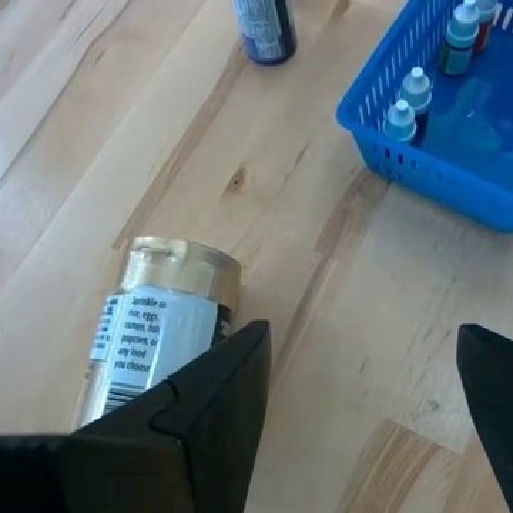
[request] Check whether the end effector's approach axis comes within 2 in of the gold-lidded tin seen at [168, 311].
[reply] no
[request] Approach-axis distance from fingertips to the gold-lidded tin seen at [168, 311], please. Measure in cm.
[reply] About 7.8 cm along the axis.
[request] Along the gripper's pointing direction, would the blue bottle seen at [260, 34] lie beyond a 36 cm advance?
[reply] no
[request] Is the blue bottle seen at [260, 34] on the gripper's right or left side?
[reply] That's left.
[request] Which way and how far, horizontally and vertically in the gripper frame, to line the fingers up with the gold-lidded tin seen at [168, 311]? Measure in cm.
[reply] You'd move 7.5 cm to the left and 3.1 cm down.
